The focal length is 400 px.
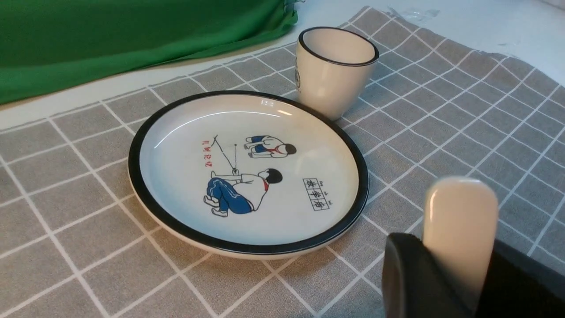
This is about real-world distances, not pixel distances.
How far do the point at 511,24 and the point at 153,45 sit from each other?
0.658 metres

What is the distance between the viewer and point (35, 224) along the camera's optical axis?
26.8 centimetres

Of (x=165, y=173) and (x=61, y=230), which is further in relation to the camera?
(x=165, y=173)

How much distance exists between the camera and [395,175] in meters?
0.371

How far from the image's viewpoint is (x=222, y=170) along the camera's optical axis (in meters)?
0.326

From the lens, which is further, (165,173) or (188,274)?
(165,173)

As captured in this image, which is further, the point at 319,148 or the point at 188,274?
the point at 319,148

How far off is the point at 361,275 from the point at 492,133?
0.271 meters

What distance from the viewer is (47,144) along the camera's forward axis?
32.2 centimetres

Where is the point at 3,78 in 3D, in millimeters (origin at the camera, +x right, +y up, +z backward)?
(-238, 73, -339)

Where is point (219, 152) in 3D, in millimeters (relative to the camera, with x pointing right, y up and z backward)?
(-55, 10, -341)

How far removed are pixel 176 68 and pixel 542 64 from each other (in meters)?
0.551

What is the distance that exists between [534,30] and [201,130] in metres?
0.690

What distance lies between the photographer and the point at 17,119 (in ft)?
1.107

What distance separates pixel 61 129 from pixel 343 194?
24.3 cm

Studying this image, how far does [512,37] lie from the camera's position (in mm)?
692

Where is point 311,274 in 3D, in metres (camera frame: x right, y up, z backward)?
(0.019, -0.077, -0.277)

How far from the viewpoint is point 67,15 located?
351 millimetres

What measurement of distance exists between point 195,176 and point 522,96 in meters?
0.451

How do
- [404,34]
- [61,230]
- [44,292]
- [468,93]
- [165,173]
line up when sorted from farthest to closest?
[404,34] > [468,93] > [165,173] > [61,230] > [44,292]

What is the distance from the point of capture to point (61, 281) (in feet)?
0.795

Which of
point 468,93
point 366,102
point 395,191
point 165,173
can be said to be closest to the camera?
point 165,173

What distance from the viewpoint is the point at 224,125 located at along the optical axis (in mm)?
366
